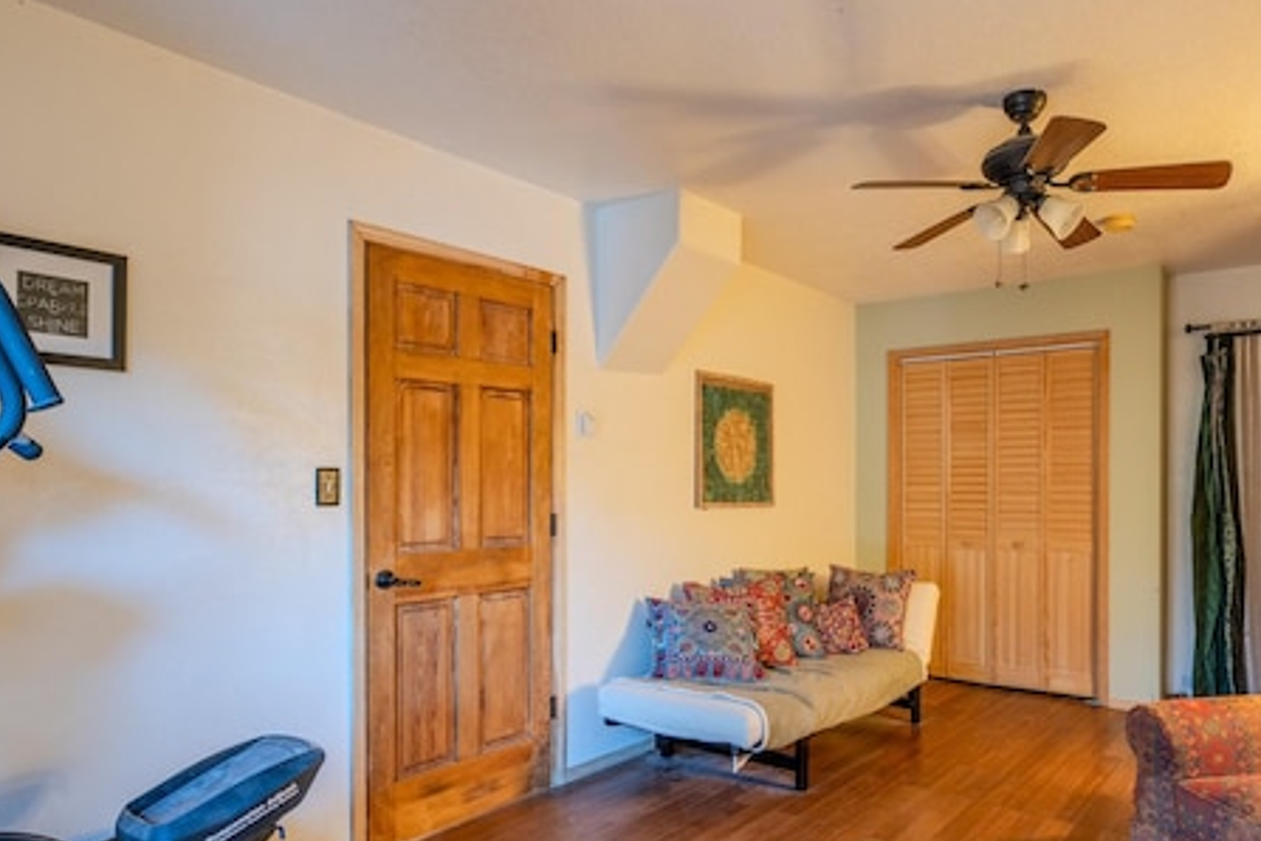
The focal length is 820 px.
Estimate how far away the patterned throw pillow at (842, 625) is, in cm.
416.0
